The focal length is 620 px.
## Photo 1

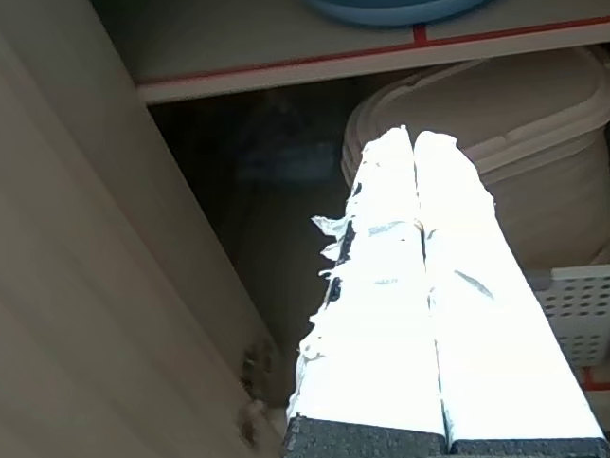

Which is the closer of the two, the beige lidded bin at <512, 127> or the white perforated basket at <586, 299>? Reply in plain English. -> For the beige lidded bin at <512, 127> versus the white perforated basket at <586, 299>, closer to the camera is the beige lidded bin.
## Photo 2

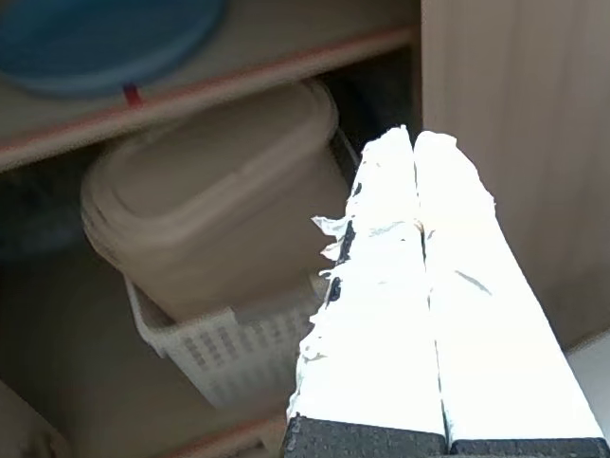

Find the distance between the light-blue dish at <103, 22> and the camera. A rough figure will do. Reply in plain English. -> In this image, the depth of the light-blue dish at <103, 22> is roughly 54 centimetres.
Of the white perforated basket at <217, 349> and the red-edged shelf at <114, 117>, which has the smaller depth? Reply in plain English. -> Between the white perforated basket at <217, 349> and the red-edged shelf at <114, 117>, the one more in the foreground is the red-edged shelf.
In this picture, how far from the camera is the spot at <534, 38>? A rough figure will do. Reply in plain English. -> The depth at the spot at <534, 38> is 37 centimetres.
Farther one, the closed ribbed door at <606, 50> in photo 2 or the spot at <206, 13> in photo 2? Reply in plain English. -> Of the closed ribbed door at <606, 50> in photo 2 and the spot at <206, 13> in photo 2, the more remote from the camera is the spot at <206, 13> in photo 2.
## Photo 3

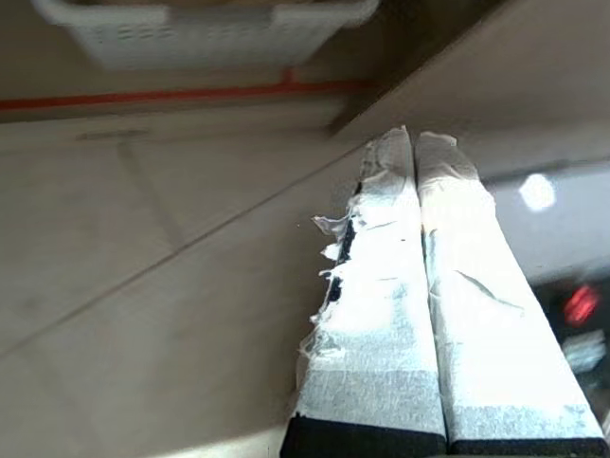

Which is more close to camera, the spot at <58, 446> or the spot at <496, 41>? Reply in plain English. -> In this photo, of the spot at <58, 446> and the spot at <496, 41>, the one closer to the camera is the spot at <496, 41>.
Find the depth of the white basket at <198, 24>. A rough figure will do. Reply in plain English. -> The distance from the camera to the white basket at <198, 24> comes out to 47 centimetres.
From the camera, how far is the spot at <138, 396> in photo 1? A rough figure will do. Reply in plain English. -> The camera is separated from the spot at <138, 396> in photo 1 by 45 centimetres.
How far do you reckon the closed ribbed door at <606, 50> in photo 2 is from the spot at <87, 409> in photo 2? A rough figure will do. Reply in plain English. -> The direct distance between the closed ribbed door at <606, 50> in photo 2 and the spot at <87, 409> in photo 2 works out to 69 centimetres.
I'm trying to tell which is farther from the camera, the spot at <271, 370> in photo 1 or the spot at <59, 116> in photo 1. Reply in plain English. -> Checking the spot at <271, 370> in photo 1 against the spot at <59, 116> in photo 1, the farther from the camera turns out to be the spot at <271, 370> in photo 1.
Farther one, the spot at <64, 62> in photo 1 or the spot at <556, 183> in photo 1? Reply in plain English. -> As for the spot at <64, 62> in photo 1 and the spot at <556, 183> in photo 1, the farther away is the spot at <556, 183> in photo 1.
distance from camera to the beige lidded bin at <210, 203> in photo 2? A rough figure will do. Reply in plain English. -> From the lens, the beige lidded bin at <210, 203> in photo 2 is about 52 centimetres away.
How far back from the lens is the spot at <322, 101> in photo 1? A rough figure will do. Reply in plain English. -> The distance between the lens and the spot at <322, 101> in photo 1 is 101 centimetres.
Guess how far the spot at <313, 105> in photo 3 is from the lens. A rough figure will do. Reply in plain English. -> The distance from the camera to the spot at <313, 105> in photo 3 is 63 centimetres.
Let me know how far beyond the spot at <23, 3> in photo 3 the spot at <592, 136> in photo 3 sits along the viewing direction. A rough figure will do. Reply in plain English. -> With the spot at <23, 3> in photo 3 set to zero depth, the spot at <592, 136> in photo 3 sits at 21 centimetres.
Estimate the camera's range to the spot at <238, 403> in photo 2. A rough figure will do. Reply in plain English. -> Relative to the camera, the spot at <238, 403> in photo 2 sits at a depth of 74 centimetres.
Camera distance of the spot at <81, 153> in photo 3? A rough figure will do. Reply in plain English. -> The range from the camera to the spot at <81, 153> in photo 3 is 69 centimetres.
